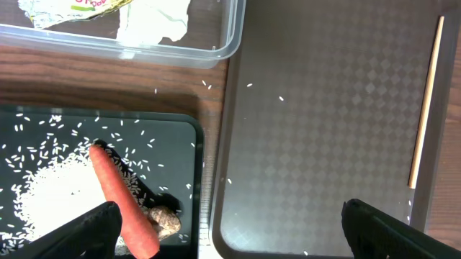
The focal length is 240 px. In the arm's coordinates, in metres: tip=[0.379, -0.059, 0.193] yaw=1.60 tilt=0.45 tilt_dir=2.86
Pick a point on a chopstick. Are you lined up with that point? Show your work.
Chopstick: at (426, 104)
Spot straight below the gripper: (208, 152)
Offset right in the picture ≈ 0.305 m
Offset up in the picture ≈ 0.066 m
Picture right, in the arm's axes = (cos(yaw), sin(yaw)) = (cos(1.60), sin(1.60)) = (-0.029, 1.000)
Picture up, in the arm's axes = (-sin(yaw), cos(yaw)) = (-1.000, -0.029)
Move = offset right × picture right + offset up × picture up = 0.305 × (-0.029, 1.000) + 0.066 × (-1.000, -0.029) = (-0.075, 0.303) m
Goal = tip + move = (0.379, -0.059) + (-0.075, 0.303) = (0.304, 0.244) m
Distance to move = √((-0.075)² + 0.303²) = 0.312 m
Lined up (within 0.02 m)? 0.312 ≥ 0.02, so no
